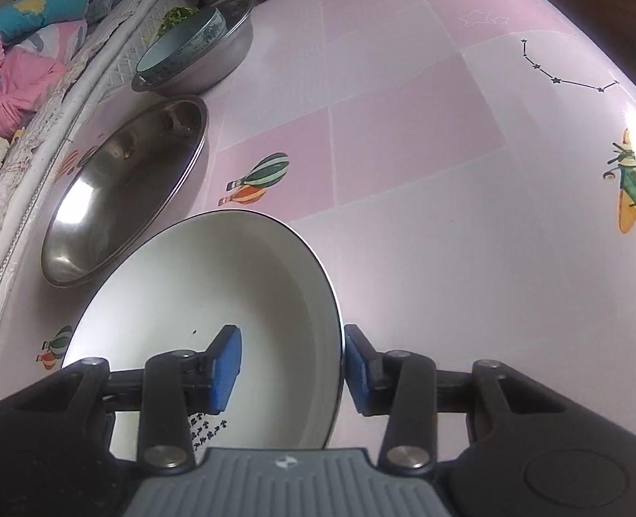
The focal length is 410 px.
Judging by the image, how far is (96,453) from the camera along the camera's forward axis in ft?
0.169

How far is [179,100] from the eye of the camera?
1.073 ft

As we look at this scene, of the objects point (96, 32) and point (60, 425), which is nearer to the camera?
point (60, 425)

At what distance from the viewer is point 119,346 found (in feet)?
0.633

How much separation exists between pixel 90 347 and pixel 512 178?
230 millimetres

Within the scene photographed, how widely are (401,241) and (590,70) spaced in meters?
0.164

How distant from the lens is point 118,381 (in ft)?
0.281

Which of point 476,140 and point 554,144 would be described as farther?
point 476,140

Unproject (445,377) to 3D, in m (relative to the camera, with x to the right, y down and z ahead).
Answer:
(0.030, 0.028, 0.092)

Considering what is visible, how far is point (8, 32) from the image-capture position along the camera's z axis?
2.653ft

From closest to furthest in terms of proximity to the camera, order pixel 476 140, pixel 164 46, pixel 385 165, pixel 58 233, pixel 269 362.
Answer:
pixel 269 362
pixel 476 140
pixel 385 165
pixel 58 233
pixel 164 46

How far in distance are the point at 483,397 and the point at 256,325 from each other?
11.4 cm

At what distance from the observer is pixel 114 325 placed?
196 mm

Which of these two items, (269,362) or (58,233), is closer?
(269,362)

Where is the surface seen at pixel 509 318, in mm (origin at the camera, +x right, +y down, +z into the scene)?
(78, 25, 153)

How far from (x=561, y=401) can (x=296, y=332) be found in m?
0.104

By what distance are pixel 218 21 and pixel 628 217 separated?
0.410 m

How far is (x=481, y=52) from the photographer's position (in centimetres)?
24.1

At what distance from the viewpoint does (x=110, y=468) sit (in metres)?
0.049

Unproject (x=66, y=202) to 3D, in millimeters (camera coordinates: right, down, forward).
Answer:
(-250, -54, 355)

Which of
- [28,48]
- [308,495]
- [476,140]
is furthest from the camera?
[28,48]

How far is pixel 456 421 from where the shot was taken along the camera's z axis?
132 millimetres

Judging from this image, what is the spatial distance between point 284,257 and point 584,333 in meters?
0.125
